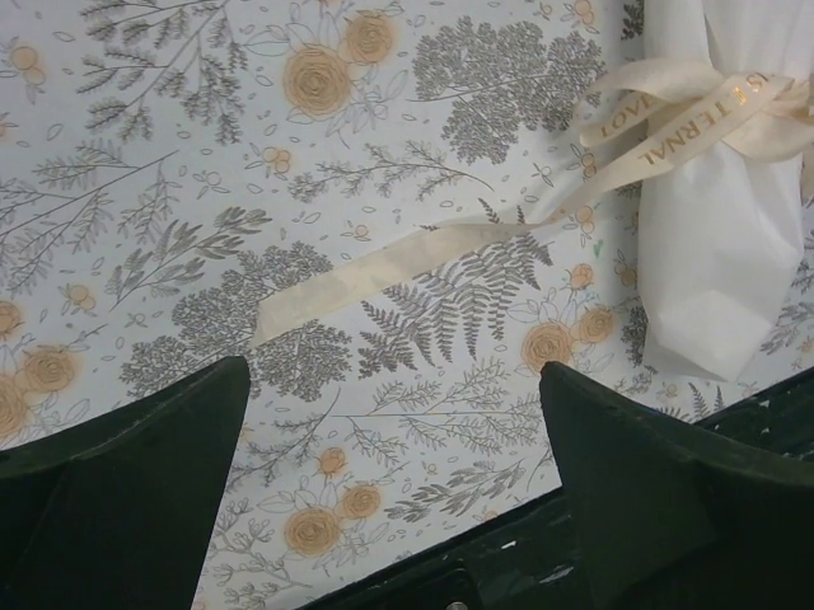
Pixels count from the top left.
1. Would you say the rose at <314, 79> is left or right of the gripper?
left
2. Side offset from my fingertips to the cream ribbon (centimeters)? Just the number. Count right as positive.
+19.7
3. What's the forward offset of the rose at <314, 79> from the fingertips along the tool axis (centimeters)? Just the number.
21.4
